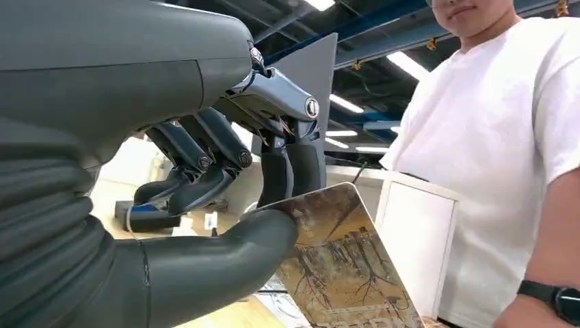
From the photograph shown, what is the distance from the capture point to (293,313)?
42.8cm

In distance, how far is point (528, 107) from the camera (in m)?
0.499

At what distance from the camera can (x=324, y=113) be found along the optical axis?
0.567 m

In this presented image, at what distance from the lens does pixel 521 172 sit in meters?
0.510

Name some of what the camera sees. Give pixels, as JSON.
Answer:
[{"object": "card", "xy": [341, 273]}]

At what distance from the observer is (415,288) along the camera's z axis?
1.623ft

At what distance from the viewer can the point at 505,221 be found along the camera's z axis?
534 millimetres
